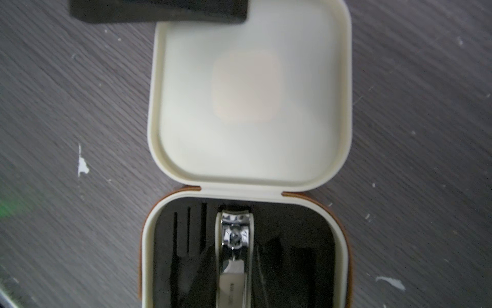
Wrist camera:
Input: Is the silver nail clipper at (x=233, y=234) higher or lower than the gripper's aim point in the wrist camera, and by what distance? Roughly is fine.
Output: Up: 2 centimetres
